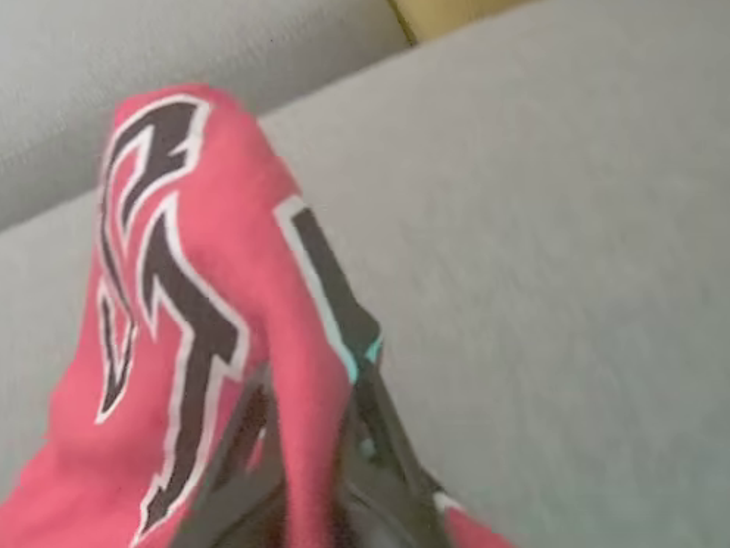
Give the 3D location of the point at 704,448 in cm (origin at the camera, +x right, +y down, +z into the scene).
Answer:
(9.0, 4.7, 19.7)

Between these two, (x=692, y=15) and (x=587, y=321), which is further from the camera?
(x=692, y=15)

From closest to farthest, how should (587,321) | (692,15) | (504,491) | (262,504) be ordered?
1. (262,504)
2. (504,491)
3. (587,321)
4. (692,15)

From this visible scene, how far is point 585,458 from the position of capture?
203 millimetres

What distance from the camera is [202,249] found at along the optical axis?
0.317ft

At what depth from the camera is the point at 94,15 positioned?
61.1 cm

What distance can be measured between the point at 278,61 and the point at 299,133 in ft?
0.69

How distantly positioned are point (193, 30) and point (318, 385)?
54.0 centimetres

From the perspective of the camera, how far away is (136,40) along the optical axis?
57.3 centimetres

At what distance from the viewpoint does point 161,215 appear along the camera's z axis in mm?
103

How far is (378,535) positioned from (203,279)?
0.04 metres

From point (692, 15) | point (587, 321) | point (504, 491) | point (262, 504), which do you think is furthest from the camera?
point (692, 15)

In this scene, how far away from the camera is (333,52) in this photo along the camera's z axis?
57.5 cm

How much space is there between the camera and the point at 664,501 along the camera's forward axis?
0.624 feet

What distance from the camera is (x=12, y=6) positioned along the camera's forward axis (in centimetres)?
68.5

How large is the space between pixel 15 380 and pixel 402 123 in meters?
0.21

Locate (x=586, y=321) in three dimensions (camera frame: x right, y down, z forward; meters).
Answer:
(0.070, 0.016, 0.235)

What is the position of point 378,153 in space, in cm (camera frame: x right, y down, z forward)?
(0.6, -5.4, 33.5)

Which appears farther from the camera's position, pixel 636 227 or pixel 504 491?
pixel 636 227

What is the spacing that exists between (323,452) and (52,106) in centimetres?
55.5

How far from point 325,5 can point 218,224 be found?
1.707ft

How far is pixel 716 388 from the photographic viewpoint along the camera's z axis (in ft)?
0.69

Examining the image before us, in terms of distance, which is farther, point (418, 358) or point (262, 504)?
point (418, 358)
